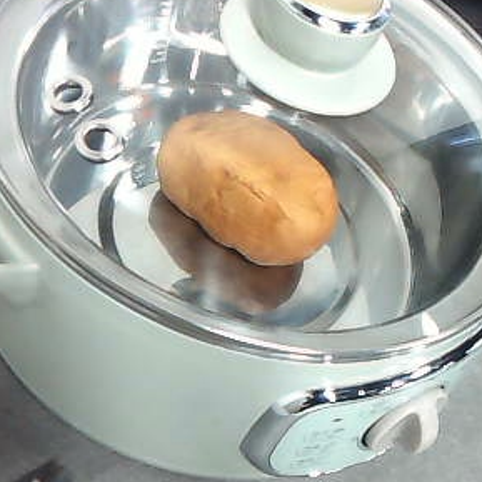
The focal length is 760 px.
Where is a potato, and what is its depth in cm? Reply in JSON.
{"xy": [239, 174], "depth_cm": 34.3}
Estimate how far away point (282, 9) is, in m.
0.266
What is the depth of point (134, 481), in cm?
35.4
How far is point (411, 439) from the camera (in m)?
0.307
